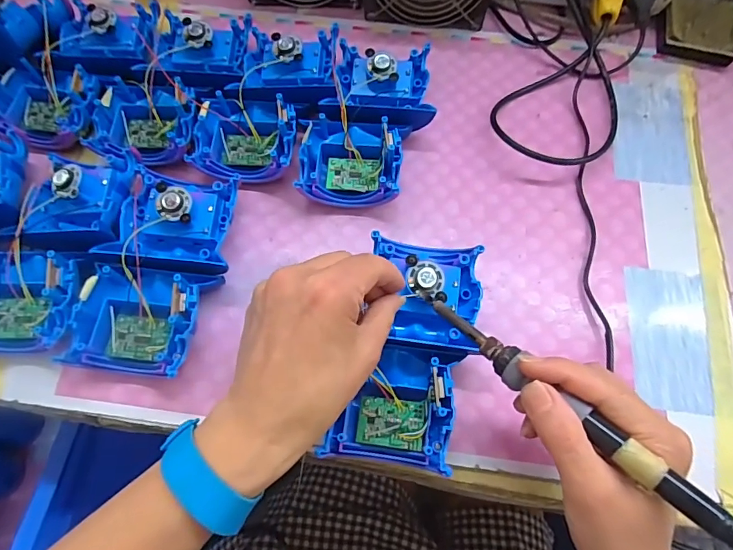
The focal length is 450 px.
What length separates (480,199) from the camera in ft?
1.244

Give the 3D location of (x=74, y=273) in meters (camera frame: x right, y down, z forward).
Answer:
(-0.211, -0.001, 0.322)

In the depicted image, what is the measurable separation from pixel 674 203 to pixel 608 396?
24.5 cm

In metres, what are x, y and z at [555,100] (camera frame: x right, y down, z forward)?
(0.176, -0.162, 0.413)

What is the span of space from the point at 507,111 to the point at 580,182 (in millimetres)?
95

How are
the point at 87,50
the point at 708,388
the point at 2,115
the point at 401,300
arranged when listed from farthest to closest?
the point at 87,50, the point at 2,115, the point at 708,388, the point at 401,300

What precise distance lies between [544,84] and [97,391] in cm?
45.9

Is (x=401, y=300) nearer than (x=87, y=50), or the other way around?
(x=401, y=300)

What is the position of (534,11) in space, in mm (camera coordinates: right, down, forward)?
(170, -267, 451)

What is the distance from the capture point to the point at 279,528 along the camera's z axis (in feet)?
1.472

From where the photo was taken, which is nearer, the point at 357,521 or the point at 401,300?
the point at 401,300

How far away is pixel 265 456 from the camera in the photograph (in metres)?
0.210

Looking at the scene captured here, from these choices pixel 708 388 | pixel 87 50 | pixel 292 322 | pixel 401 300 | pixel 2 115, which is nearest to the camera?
pixel 292 322

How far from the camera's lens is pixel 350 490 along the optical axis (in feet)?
1.600

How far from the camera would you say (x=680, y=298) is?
0.342 meters

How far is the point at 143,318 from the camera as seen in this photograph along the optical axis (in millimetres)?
318

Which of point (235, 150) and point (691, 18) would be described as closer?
point (235, 150)

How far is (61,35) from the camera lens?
416mm

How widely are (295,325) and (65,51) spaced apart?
0.392m

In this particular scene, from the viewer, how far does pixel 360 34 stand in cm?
45.4

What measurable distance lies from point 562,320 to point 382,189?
17.1 centimetres

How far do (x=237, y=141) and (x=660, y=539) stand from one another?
38.5 cm

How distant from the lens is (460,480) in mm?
304
